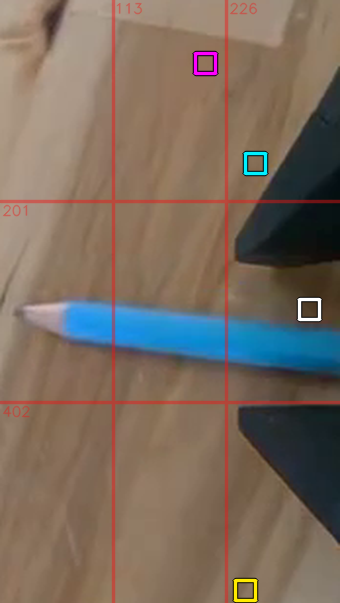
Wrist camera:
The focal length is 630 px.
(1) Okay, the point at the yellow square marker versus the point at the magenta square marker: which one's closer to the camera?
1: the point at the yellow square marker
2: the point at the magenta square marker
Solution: 1
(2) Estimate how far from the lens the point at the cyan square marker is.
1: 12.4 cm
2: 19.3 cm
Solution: 1
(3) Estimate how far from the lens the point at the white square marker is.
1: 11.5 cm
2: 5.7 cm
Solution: 1
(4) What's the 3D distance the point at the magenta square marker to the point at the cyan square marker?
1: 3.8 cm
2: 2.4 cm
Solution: 2
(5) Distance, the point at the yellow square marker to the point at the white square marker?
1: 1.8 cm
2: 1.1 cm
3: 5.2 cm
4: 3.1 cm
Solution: 3
